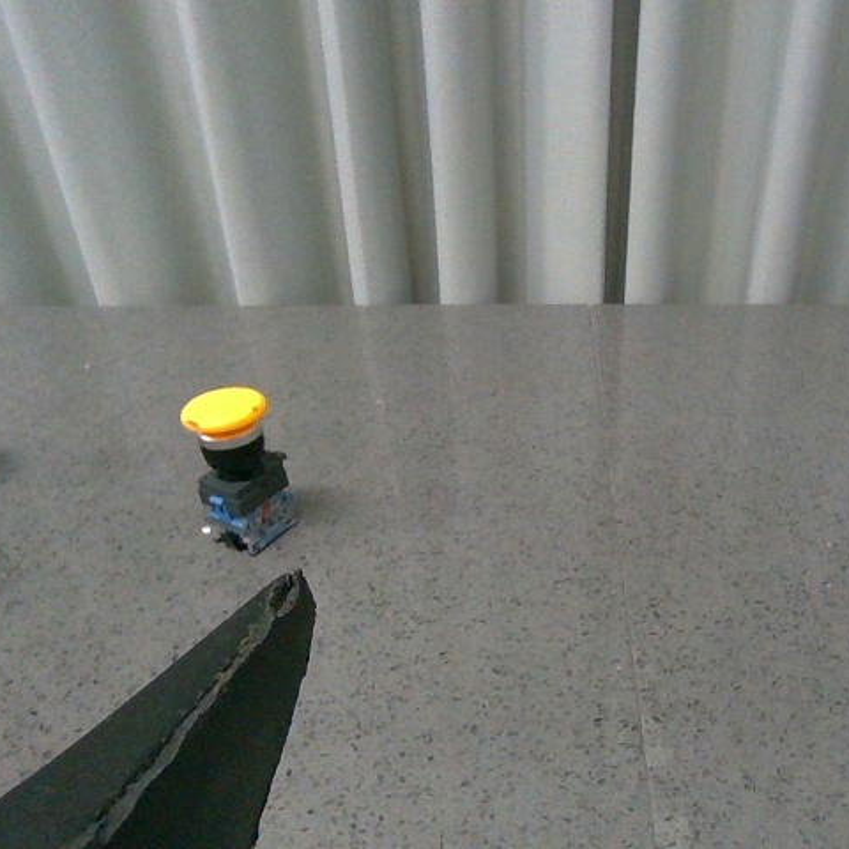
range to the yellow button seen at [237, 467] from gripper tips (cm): 26.9
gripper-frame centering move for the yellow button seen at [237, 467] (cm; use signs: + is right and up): -14.1, -11.0
